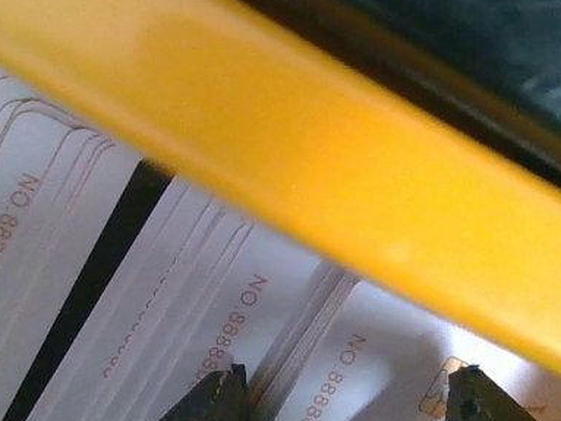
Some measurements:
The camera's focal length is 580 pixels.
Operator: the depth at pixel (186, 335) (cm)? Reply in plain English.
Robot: The camera is 9.6 centimetres from pixel (186, 335).
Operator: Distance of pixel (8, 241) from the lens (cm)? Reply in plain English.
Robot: Maybe 9.4 centimetres.
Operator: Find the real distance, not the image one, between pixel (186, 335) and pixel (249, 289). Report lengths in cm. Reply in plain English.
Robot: Close to 1.3 centimetres.
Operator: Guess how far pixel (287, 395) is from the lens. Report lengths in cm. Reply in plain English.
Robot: It's roughly 9.7 centimetres from the lens.
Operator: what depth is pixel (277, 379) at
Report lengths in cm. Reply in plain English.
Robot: About 9.7 centimetres from the camera.
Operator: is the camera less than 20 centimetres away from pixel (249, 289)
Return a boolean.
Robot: true
